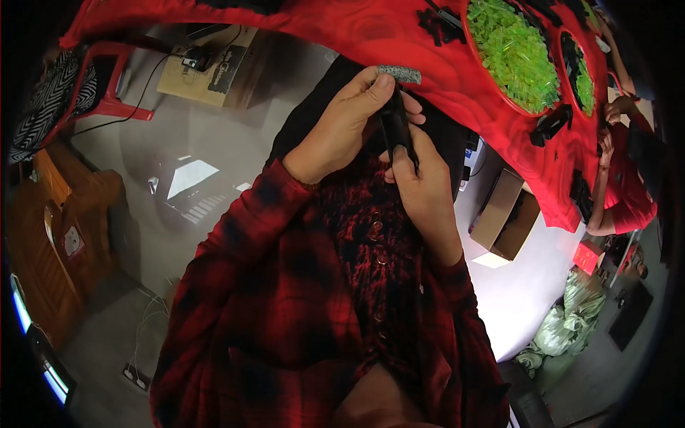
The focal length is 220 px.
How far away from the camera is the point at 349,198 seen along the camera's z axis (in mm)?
294

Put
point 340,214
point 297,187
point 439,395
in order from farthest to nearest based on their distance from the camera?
point 340,214 > point 297,187 > point 439,395

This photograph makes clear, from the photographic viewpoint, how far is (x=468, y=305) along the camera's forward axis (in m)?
0.281

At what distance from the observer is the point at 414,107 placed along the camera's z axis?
214 millimetres

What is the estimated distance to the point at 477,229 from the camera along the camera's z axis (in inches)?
31.83

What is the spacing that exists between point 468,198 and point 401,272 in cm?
89.7

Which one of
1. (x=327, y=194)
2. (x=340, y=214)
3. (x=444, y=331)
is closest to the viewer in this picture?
(x=444, y=331)

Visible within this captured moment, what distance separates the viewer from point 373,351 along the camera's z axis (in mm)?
159

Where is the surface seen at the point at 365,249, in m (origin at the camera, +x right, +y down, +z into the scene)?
(0.029, 0.041, 0.244)

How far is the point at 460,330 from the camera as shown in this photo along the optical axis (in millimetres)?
203

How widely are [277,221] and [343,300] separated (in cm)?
12.4

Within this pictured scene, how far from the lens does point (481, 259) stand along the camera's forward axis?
2.836ft

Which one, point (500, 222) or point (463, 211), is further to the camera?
point (463, 211)

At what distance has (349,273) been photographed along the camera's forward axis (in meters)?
0.221

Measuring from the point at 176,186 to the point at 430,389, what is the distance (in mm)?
1893

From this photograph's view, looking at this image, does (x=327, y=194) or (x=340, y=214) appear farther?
(x=327, y=194)

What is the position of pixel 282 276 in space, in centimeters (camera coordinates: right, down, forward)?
(-5.1, 5.6, 18.5)

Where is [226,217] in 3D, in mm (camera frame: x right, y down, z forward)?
(-146, 6, 258)

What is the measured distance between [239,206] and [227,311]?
131 mm

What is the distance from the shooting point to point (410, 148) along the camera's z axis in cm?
23.2

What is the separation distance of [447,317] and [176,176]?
72.36 inches

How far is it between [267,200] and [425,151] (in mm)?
183
